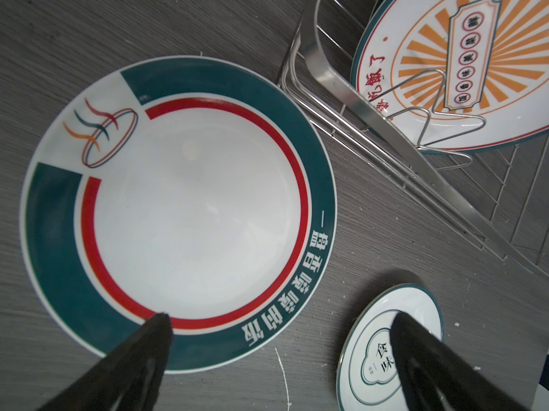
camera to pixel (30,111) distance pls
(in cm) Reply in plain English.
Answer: From where the picture was taken, pixel (30,111) is about 15 cm away.
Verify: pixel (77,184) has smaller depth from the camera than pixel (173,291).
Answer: Yes.
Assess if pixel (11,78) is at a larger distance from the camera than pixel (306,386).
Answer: No.
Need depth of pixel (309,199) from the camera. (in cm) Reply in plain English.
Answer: Looking through the camera, pixel (309,199) is about 20 cm away.
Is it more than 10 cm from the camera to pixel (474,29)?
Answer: Yes.
